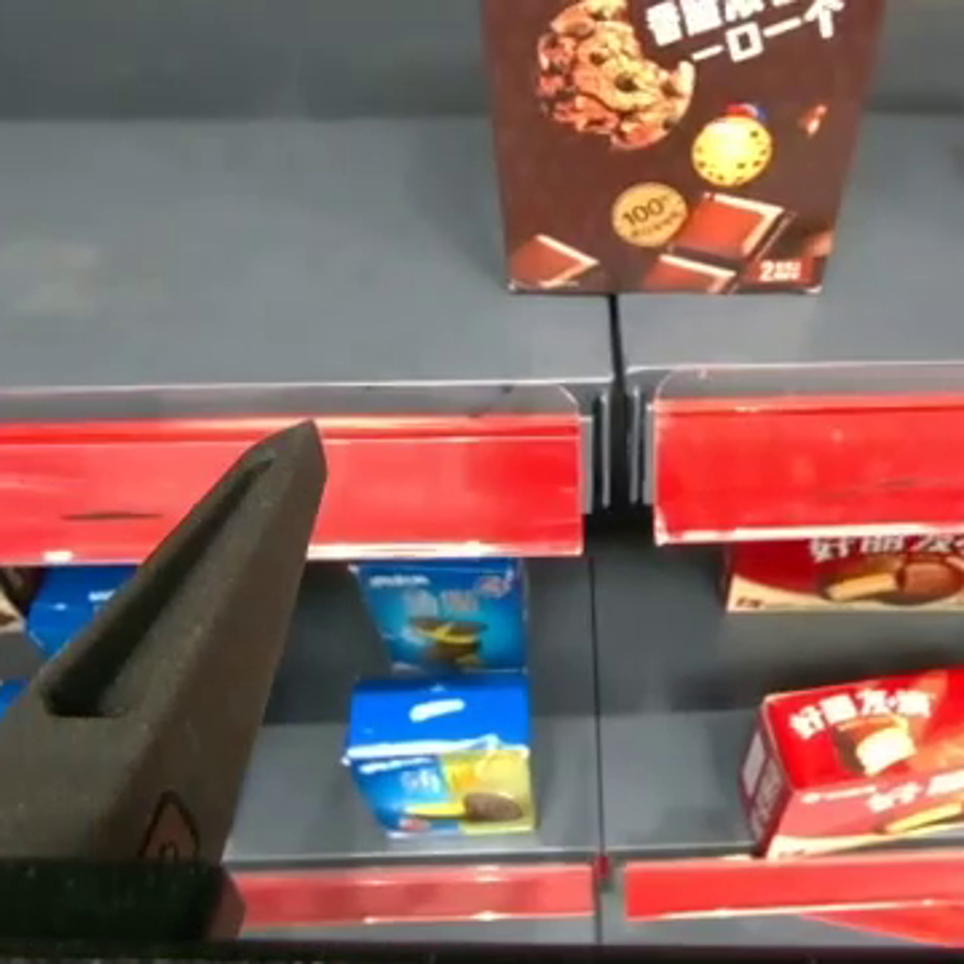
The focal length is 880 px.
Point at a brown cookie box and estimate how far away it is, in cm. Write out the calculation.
Pixel: (676, 103)
Endpoints: (496, 145), (852, 145)
Size in the image = 852 - 496 = 356 px
Real size ~ 9.0 cm
Distance from the camera = focal length * real size / size in the image = 880 * 9.0 / 356 = 22.2 cm
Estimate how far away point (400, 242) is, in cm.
27.2
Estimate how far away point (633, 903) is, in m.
0.543
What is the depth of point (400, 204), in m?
0.284
